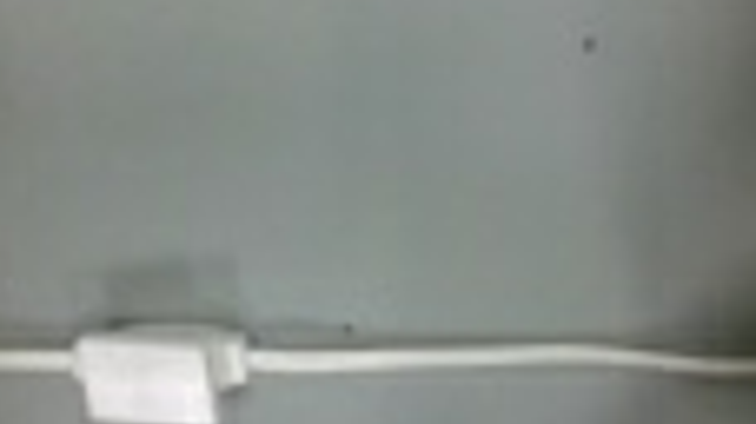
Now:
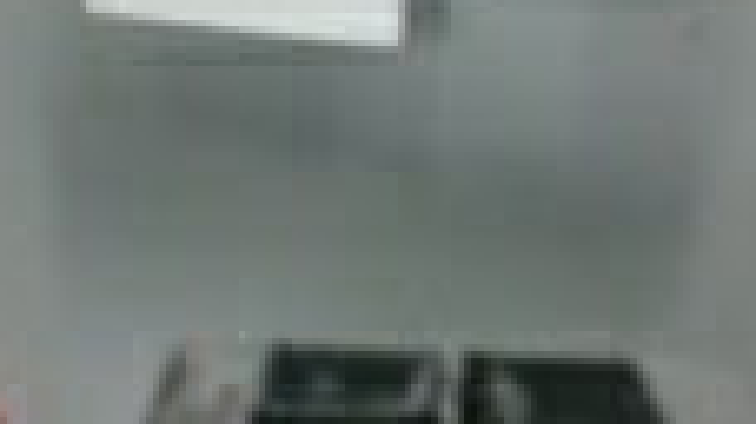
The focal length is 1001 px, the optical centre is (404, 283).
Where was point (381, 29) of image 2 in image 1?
[207, 422]
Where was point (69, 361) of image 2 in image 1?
out of view
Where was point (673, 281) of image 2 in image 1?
out of view
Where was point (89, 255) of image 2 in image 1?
out of view
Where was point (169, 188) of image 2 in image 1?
out of view
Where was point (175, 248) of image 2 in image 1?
out of view
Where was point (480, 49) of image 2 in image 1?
[265, 402]
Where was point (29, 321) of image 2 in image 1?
out of view
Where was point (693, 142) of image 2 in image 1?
out of view
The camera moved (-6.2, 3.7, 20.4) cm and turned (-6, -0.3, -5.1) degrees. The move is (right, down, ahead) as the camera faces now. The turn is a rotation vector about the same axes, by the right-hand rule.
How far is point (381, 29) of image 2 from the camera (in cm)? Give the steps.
Same point in image 1: (207, 422)
Lens distortion: small
With the camera's turn undone = (207, 422) rotated by (6, 0.3, 5.1) degrees = (207, 299)
Disparity in y = 299 - 29 = 270 px
Pixels from centre = 299 - 283 = 16 px
Depth = (focal length * move down - pixels from centre * move ahead) / disparity = (1001 * 3.7 - 16 * 20.4) / 270 = (3703.7 - 326.4) / 270 = 3377.3 / 270 = 12.5 cm
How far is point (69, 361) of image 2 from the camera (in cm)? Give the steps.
Same point in image 1: out of view, so can't triangulate
Estimated depth ≈ 18.8 cm
